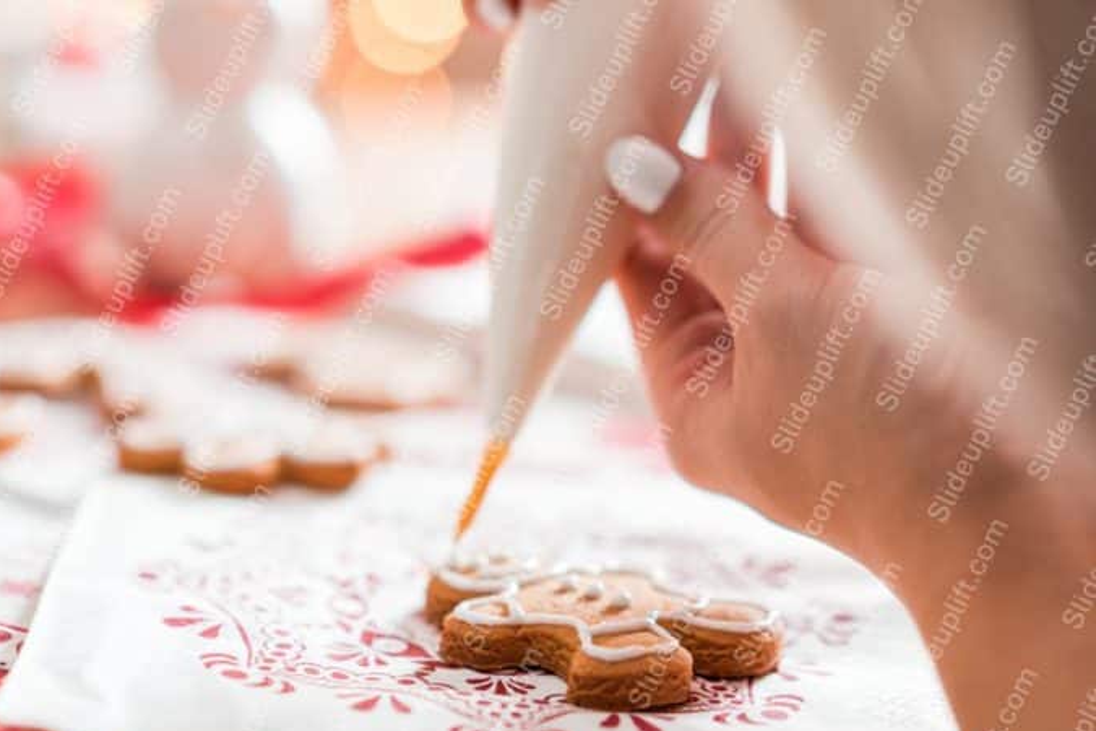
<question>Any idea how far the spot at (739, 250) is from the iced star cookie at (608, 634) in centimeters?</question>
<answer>7.8</answer>
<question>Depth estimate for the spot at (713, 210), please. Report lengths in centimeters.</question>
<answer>43.9</answer>
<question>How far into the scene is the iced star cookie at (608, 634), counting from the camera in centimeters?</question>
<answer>44.9</answer>
